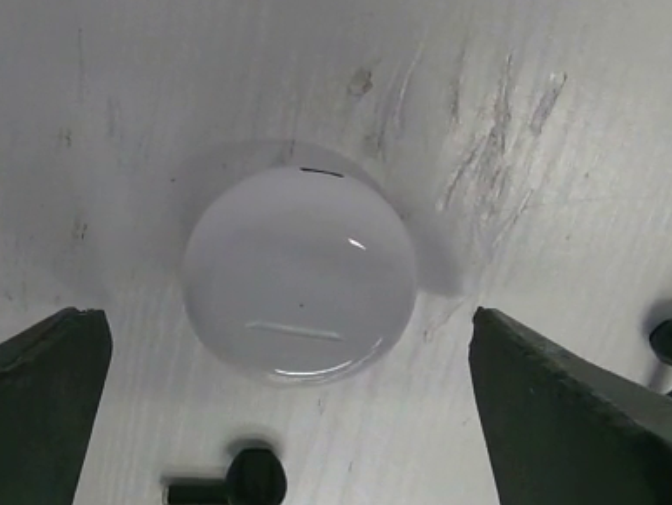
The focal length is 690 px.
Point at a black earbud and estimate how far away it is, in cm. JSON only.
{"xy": [253, 488], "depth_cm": 17.1}
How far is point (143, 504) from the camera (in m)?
0.180
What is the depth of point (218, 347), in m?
0.142
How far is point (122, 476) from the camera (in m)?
0.176
